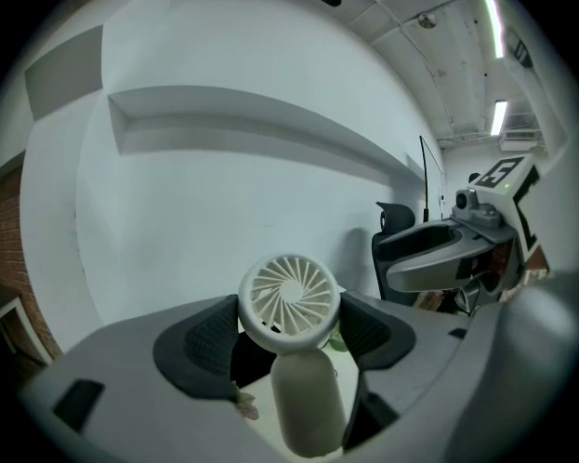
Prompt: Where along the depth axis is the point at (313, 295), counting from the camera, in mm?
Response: Maybe 80 mm.

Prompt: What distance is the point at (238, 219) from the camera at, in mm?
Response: Roughly 510 mm from the viewpoint.

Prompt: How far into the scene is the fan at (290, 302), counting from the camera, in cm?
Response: Looks like 8 cm.

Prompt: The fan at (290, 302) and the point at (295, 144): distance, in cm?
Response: Somewhere around 66 cm.

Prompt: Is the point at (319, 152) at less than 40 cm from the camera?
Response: No

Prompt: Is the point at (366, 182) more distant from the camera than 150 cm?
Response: No

